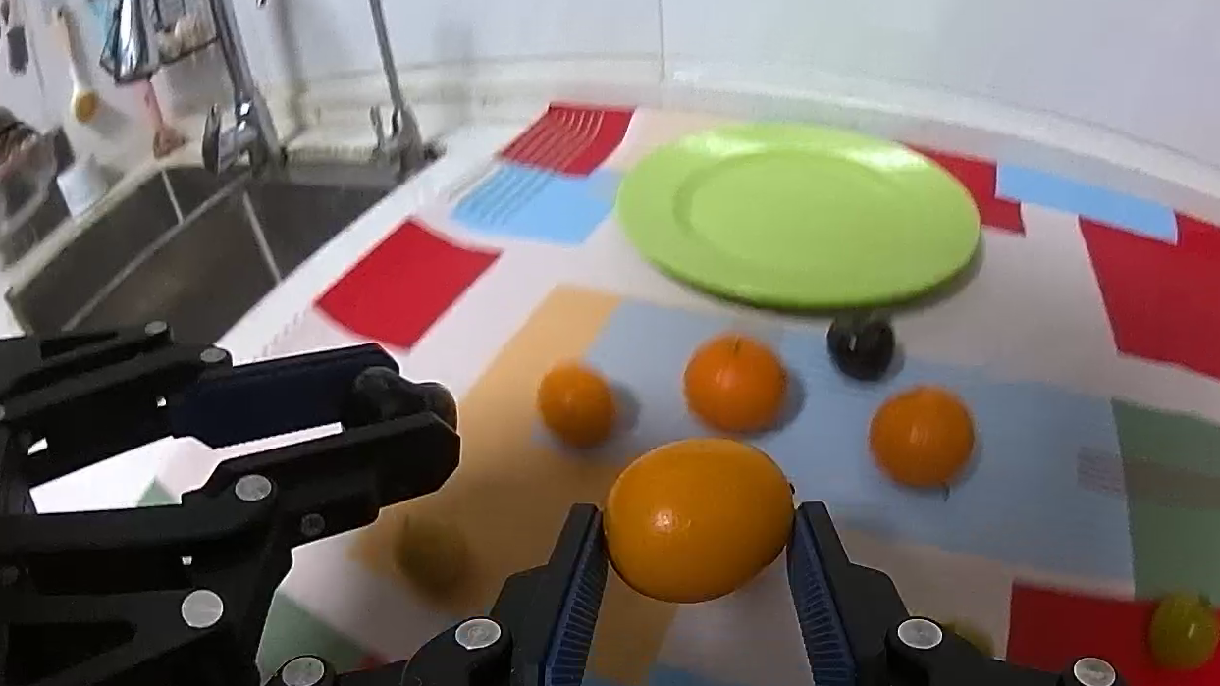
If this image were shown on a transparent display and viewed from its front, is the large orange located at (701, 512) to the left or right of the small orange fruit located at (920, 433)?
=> left
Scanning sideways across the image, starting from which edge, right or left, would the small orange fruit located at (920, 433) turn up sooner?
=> right
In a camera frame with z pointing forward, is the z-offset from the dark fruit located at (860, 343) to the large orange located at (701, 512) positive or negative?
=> negative
